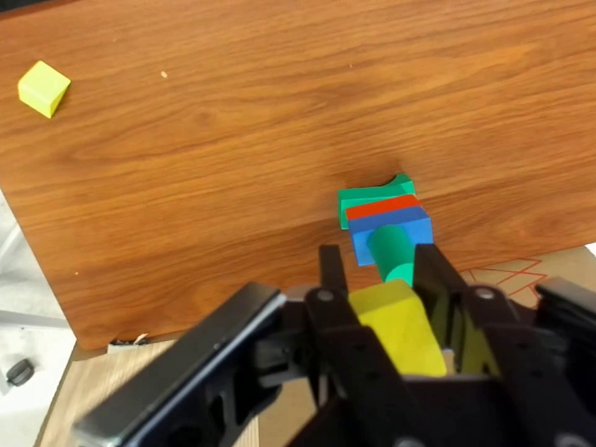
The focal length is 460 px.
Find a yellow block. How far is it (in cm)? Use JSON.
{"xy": [43, 84], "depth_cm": 39.1}
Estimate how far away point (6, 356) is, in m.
1.359
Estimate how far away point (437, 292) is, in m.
0.144
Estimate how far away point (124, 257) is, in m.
0.470
